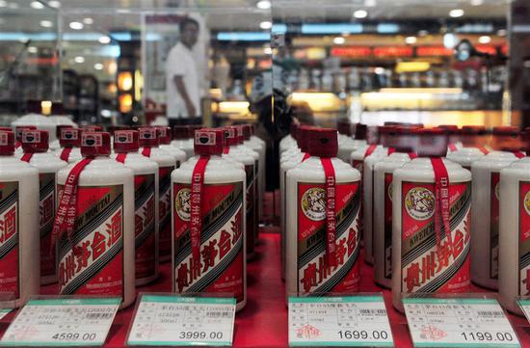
Guess how far the red bottle cap at (431, 143) is from the lens.
96 centimetres.

How far does the price tag at (459, 323) lie from the point of view of this shot?
88 centimetres.

If I drew a straight line from the bottle label at (212, 240) to the red ribbon on bottle neck at (330, 210), how long would it be?
13 centimetres.

What's the as-the-crow-flies distance from the red bottle cap at (431, 143) to the surface at (302, 229)?
17 centimetres.

From this vantage point, how far off is the surface at (302, 229)?
97 centimetres.

the camera and the white price tag card at (339, 321) less than 43 centimetres apart? Reply YES or NO.
NO.

What is the distance between the camera and the red ribbon on bottle neck at (330, 210)?
95 centimetres.

